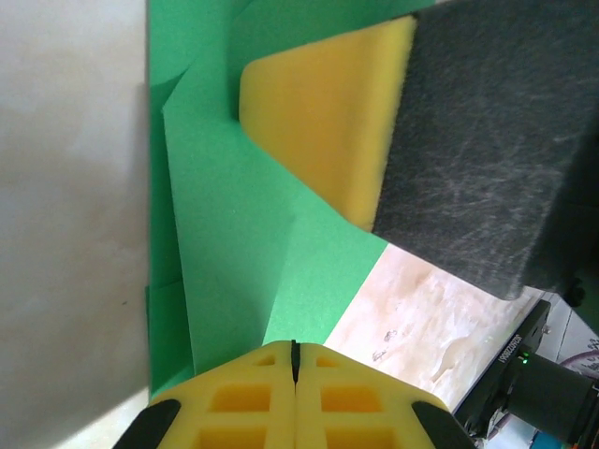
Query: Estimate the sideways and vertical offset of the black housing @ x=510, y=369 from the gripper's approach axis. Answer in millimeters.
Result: right by 201 millimeters / down by 197 millimeters
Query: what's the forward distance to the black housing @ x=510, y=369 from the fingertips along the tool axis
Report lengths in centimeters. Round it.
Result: 18 centimeters
